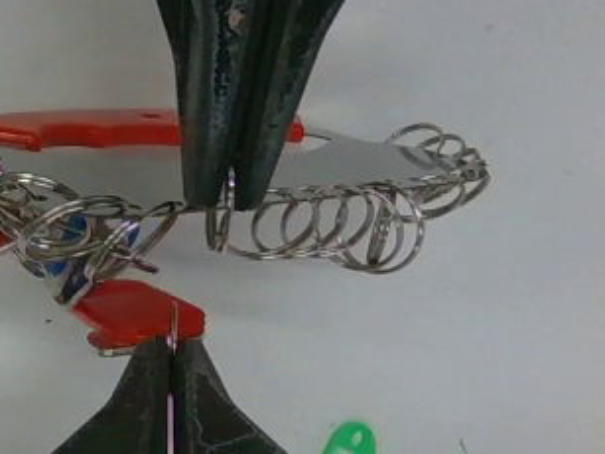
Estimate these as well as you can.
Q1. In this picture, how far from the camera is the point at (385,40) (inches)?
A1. ~11.3 inches

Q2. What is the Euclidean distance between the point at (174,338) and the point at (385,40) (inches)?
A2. ~7.0 inches

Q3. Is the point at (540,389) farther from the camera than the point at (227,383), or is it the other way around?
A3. the point at (540,389)

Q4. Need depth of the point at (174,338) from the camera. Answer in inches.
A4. ~5.6 inches

